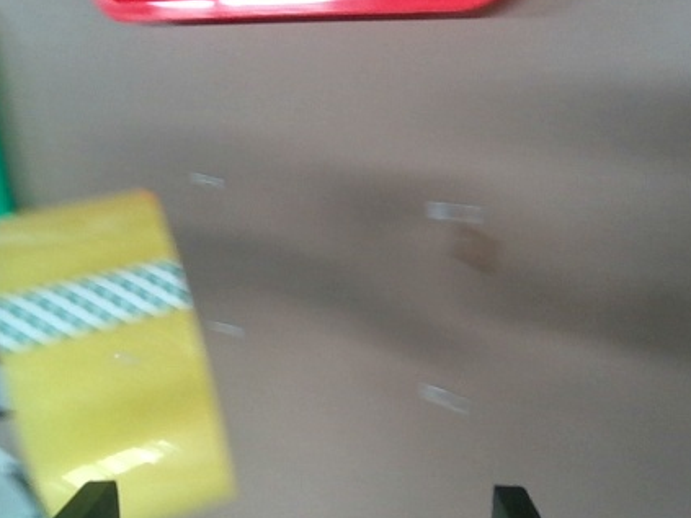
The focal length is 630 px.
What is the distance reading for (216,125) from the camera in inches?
18.65

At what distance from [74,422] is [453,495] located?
0.307 metres

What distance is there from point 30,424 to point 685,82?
313 millimetres

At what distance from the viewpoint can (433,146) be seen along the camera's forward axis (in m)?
0.377

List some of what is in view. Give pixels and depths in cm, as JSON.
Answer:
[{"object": "tape", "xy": [92, 306], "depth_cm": 23.6}]

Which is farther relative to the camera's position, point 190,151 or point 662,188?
point 190,151

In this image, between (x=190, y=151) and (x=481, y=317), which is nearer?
(x=481, y=317)

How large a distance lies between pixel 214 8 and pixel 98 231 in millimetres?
220

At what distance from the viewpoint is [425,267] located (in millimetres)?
406

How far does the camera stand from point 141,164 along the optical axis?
0.538 metres

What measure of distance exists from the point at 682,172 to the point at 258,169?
0.909 feet

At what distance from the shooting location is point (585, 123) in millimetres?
324

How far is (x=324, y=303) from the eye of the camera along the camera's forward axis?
46.6cm

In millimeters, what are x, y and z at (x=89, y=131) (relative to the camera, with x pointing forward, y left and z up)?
(567, 229, 114)

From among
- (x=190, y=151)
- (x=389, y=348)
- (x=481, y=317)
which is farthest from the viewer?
(x=190, y=151)

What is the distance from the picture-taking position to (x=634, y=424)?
14.06 inches

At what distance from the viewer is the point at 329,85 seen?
1.331ft

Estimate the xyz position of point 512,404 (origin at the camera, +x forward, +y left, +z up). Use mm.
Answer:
(400, -106, -93)
